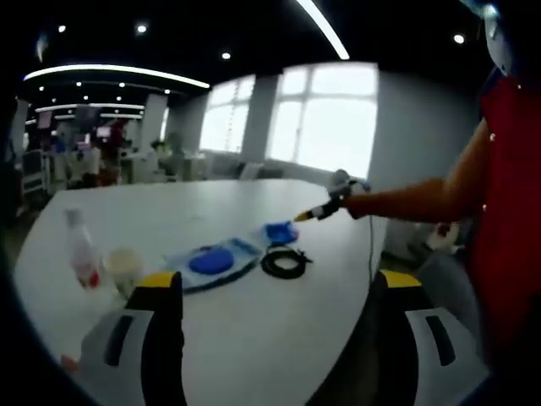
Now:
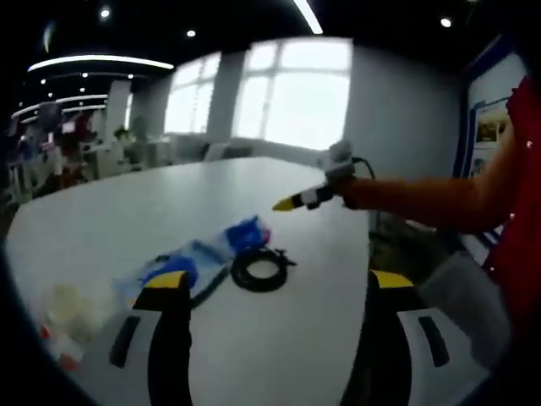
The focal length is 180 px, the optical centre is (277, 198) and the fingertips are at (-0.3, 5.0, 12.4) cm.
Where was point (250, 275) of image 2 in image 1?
[276, 266]
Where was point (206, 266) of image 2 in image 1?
[240, 257]
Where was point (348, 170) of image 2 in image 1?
[346, 190]
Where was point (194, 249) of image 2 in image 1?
[232, 244]
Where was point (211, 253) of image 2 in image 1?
[246, 247]
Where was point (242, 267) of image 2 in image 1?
[269, 259]
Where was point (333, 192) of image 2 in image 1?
[338, 207]
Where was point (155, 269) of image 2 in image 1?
[196, 256]
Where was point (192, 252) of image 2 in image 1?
[230, 245]
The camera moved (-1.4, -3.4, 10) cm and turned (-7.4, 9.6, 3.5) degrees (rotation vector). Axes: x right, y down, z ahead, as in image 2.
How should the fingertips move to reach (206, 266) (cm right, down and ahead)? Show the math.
Match in image 1: (240, 257)
Lens distortion: too large to triangulate
Depth by eye: about 29.6 cm
Right of the camera: about -13.1 cm
Down from the camera: about 12.5 cm
Offset = (right, down, depth) - fingertips = (-13.1, 12.5, 29.6) - (-0.3, 5.0, 12.4) = (-12.8, 7.5, 17.2) cm
If I closed now, would that point be between the fingertips? no
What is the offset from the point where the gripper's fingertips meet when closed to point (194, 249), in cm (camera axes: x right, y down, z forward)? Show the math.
Match in image 1: (232, 244)
Lens distortion: too large to triangulate
Depth by eye: about 32.4 cm
Right of the camera: about -16.6 cm
Down from the camera: about 10.3 cm
Offset = (right, down, depth) - fingertips = (-16.6, 10.3, 32.4) - (-0.3, 5.0, 12.4) = (-16.3, 5.3, 20.0) cm
If I closed now, would that point be between the fingertips? no
